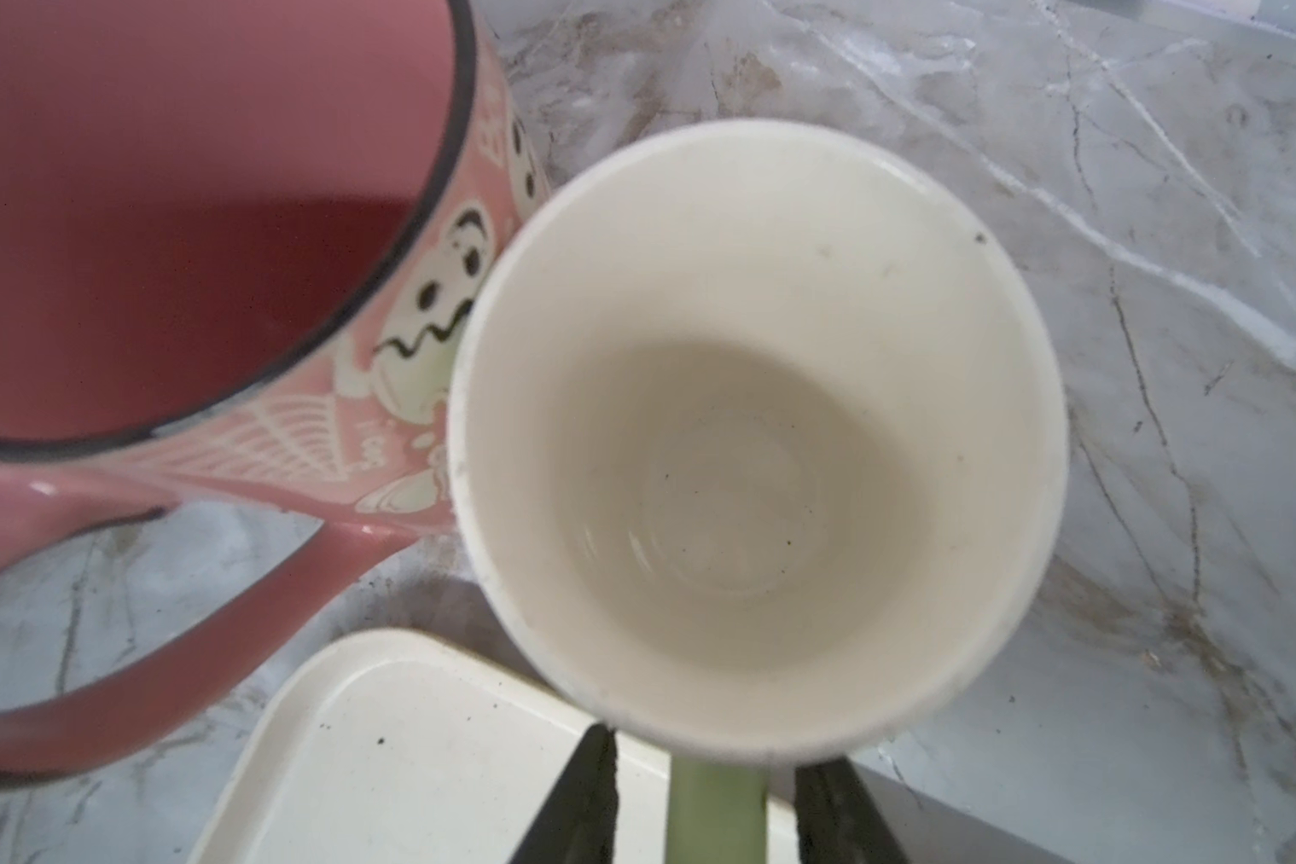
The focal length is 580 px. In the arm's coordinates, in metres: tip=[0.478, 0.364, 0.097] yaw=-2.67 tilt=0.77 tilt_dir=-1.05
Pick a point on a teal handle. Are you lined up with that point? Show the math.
Teal handle: at (716, 794)
Where the gripper would land, going straight down: (700, 752)
Offset right in the picture ≈ 0.004 m
Offset up in the picture ≈ -0.002 m
Picture right, in the arm's axes = (cos(yaw), sin(yaw)) = (cos(-2.67), sin(-2.67)) = (-0.891, -0.454)
Picture up, in the arm's axes = (-sin(yaw), cos(yaw)) = (0.454, -0.891)
Move = offset right × picture right + offset up × picture up = 0.004 × (-0.891, -0.454) + (-0.002) × (0.454, -0.891) = (-0.004, 0.000) m
Goal = tip + move = (0.478, 0.364) + (-0.004, 0.000) = (0.474, 0.364) m
Length of the move = √((-0.004)² + 0.000²) = 0.004 m
Lined up (within 0.02 m)? 0.004 < 0.02, so yes
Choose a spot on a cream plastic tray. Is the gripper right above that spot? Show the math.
Cream plastic tray: at (409, 751)
Where the gripper would land, going straight down: (700, 752)
Offset right in the picture ≈ -0.083 m
Offset up in the picture ≈ -0.014 m
Picture right, in the arm's axes = (cos(yaw), sin(yaw)) = (cos(-2.67), sin(-2.67)) = (-0.891, -0.454)
Picture up, in the arm's axes = (-sin(yaw), cos(yaw)) = (0.454, -0.891)
Move = offset right × picture right + offset up × picture up = -0.083 × (-0.891, -0.454) + (-0.014) × (0.454, -0.891) = (0.068, 0.050) m
Goal = tip + move = (0.478, 0.364) + (0.068, 0.050) = (0.546, 0.414) m
Length of the move = √(0.068² + 0.050²) = 0.084 m
Lined up (within 0.02 m)? 0.084 ≥ 0.02, so no
